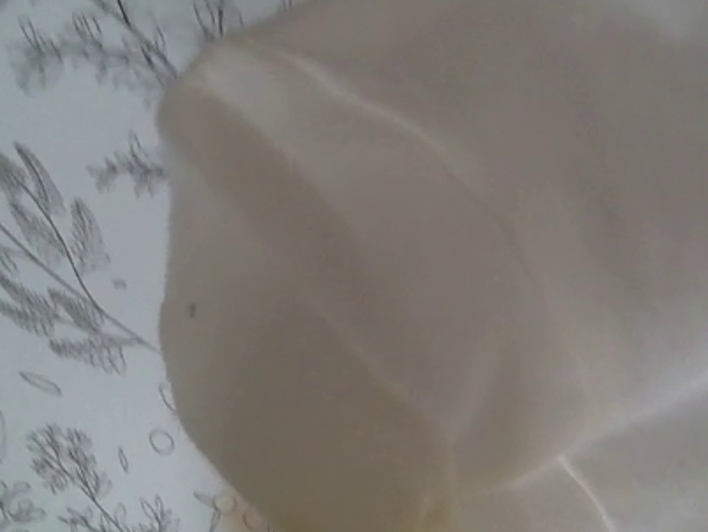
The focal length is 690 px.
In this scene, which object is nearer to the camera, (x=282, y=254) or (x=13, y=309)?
(x=282, y=254)

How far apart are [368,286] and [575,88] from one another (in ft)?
0.208

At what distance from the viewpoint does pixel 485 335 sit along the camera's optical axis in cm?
15.4

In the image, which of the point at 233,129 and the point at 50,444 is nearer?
the point at 233,129

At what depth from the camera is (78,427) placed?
172mm

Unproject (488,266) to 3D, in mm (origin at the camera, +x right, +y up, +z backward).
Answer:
(30, 0, -155)

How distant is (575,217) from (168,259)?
96mm

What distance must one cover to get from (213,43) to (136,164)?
33mm

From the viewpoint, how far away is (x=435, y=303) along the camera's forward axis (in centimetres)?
15.2

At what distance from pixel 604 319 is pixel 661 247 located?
0.069ft

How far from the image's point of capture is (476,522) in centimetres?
15.5

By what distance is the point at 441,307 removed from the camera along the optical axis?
0.500 ft

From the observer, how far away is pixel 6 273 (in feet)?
0.551

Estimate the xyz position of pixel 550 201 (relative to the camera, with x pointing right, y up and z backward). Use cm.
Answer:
(4.4, 1.4, -15.7)

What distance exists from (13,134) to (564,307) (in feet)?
0.444

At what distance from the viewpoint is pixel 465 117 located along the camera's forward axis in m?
0.155

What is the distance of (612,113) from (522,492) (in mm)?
90

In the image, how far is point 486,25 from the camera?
0.153 meters

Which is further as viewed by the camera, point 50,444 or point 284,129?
point 50,444

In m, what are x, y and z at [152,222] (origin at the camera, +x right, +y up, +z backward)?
(-0.048, 0.010, -0.166)

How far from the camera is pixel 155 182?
165mm
